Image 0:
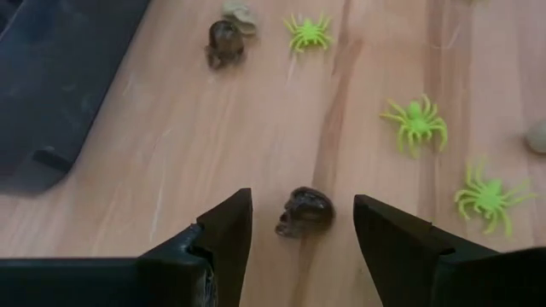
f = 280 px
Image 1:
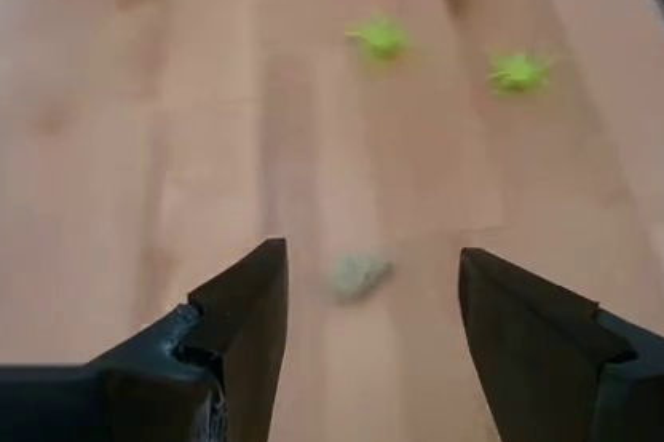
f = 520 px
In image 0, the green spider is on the right.
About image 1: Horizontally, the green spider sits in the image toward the right.
